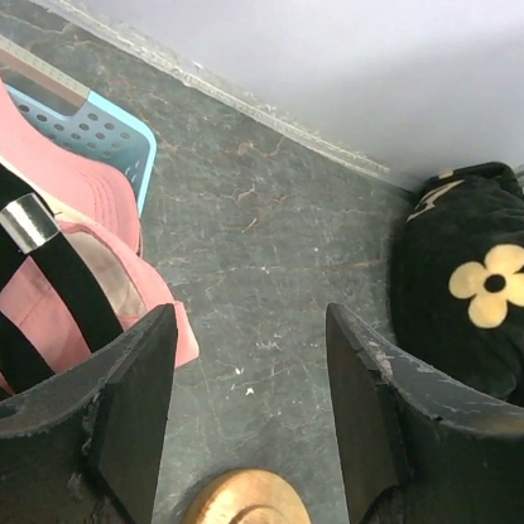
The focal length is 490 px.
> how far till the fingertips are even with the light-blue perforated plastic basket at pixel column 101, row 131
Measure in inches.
10.1
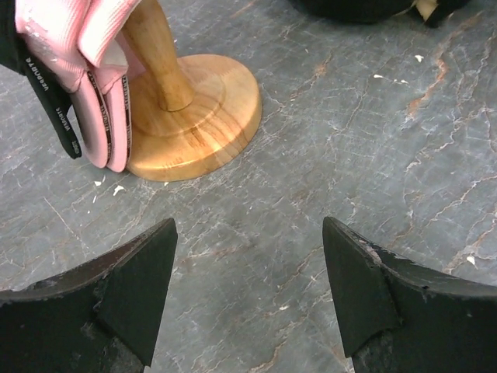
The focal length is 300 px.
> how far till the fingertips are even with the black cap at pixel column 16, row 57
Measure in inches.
2.8
